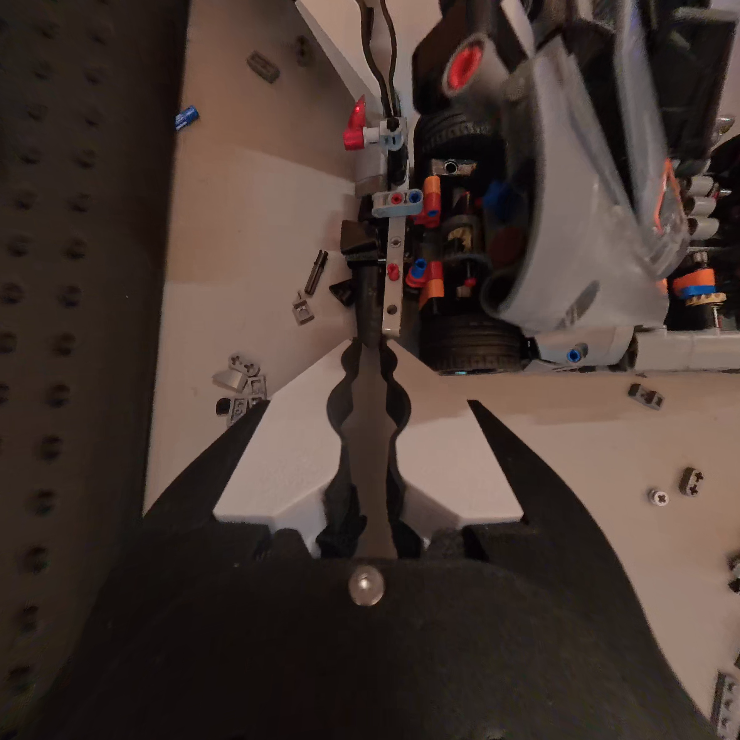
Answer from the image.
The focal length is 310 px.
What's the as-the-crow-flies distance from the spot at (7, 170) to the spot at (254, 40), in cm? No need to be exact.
About 14 cm.
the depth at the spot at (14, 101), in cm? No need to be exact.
I'd say 14 cm.
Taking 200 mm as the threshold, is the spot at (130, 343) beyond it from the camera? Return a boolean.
False
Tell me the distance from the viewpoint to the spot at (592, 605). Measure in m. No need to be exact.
0.05 m.
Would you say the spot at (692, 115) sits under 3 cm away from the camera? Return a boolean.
False
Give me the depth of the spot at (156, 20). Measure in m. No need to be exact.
I'd say 0.16 m.
